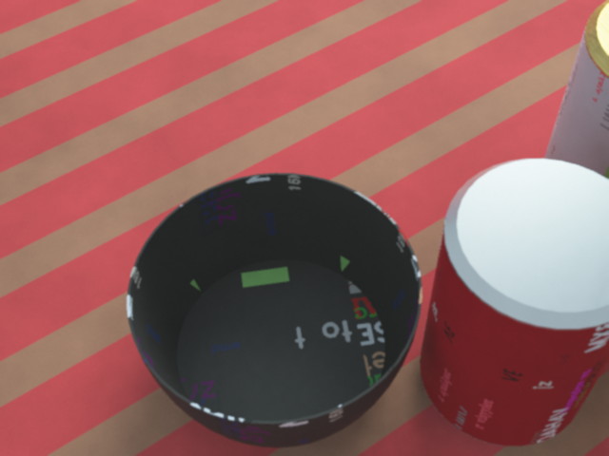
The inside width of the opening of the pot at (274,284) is 0.119 m.
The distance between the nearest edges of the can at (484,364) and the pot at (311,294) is 0.003 m.
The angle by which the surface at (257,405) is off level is 0°.
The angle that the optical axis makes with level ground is 54°.
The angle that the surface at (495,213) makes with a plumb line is 90°.
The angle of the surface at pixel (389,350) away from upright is 21°.
